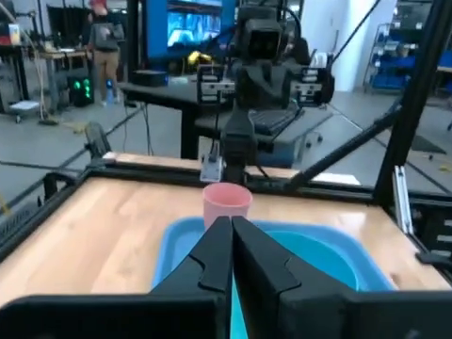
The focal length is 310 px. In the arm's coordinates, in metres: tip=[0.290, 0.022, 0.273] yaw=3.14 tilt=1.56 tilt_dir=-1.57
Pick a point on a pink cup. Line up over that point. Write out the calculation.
Pink cup: pixel (227, 197)
Where the gripper would land: below the image
Offset right in the image ≈ 0.048 m
Offset up in the image ≈ 0.391 m
Image right, in the arm's axes = (cos(yaw), sin(yaw)) = (cos(3.14), sin(3.14)) = (-1.000, 0.002)
Image up, in the arm's axes = (-sin(yaw), cos(yaw)) = (-0.002, -1.000)
Move = offset right × image right + offset up × image up = 0.048 × (-1.000, 0.002) + 0.391 × (-0.002, -1.000) = (-0.049, -0.391) m
Goal = tip + move = (0.290, 0.022) + (-0.049, -0.391) = (0.241, -0.369) m
Distance to move = √((-0.049)² + (-0.391)²) = 0.394 m
Lined up before moving (within 0.02 m)? 0.394 ≥ 0.02, so no
